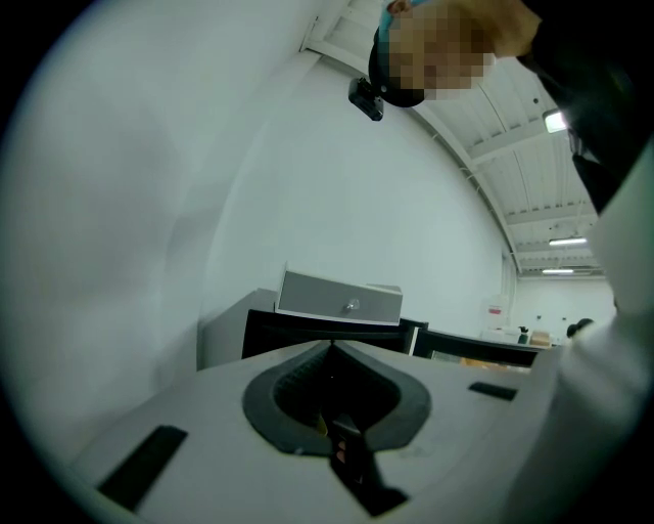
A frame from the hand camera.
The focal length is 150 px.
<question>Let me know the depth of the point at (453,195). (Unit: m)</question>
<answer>I'd estimate 1.161 metres.</answer>
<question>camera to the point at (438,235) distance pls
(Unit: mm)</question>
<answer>Approximately 1016 millimetres.</answer>
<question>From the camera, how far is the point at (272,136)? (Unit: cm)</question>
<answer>53.7 centimetres.</answer>
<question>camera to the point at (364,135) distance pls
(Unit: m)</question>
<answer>Close to 0.748 metres.</answer>
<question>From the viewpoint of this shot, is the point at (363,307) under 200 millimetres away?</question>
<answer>no</answer>
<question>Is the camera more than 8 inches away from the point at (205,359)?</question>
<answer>yes</answer>
